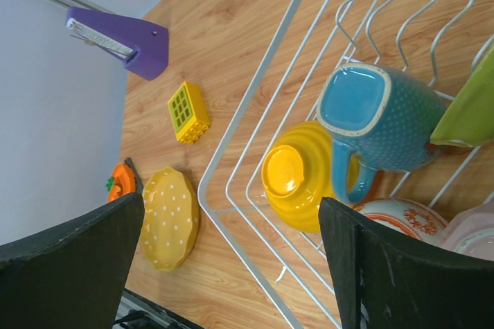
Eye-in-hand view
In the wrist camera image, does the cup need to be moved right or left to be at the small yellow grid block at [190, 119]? left
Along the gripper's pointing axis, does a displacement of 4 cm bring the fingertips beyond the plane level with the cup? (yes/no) no
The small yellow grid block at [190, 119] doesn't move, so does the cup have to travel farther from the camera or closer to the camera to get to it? farther
